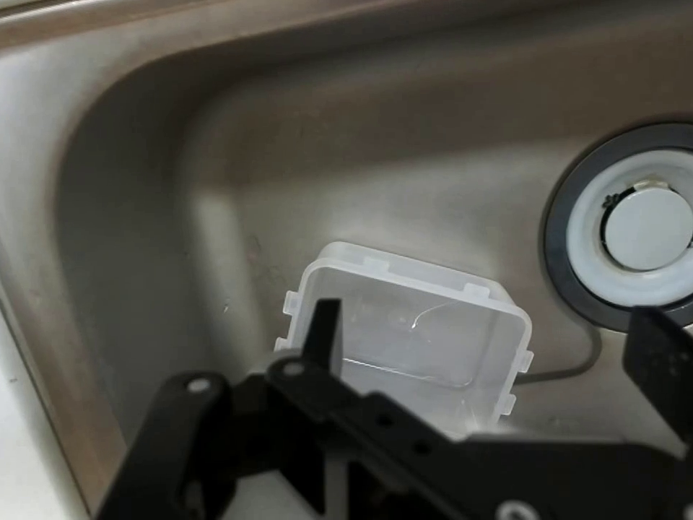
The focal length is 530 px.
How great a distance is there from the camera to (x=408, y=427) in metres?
0.089

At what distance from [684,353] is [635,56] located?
0.331 metres

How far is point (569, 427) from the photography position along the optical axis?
1.614 feet

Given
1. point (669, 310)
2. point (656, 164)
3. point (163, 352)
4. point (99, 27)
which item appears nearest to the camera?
point (99, 27)

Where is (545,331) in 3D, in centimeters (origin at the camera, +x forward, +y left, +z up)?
(46.6, -18.0, -6.5)

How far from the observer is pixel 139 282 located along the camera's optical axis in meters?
0.378

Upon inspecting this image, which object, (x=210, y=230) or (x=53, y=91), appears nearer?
(x=53, y=91)

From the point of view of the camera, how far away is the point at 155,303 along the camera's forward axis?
396 millimetres

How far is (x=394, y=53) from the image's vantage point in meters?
0.393

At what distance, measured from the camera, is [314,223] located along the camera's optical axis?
1.471 feet

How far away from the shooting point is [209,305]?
463 millimetres

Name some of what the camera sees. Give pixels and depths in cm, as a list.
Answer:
- bowl (421,325): 47.1 cm
- drain (650,228): 44.4 cm

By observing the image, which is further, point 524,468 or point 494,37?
point 494,37

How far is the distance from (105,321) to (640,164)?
1.376ft

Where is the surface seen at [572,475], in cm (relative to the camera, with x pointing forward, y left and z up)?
(8.5, -3.7, -3.6)

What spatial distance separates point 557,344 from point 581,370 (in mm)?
37

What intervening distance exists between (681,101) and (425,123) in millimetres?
195

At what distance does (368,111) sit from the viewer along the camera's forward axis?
412mm
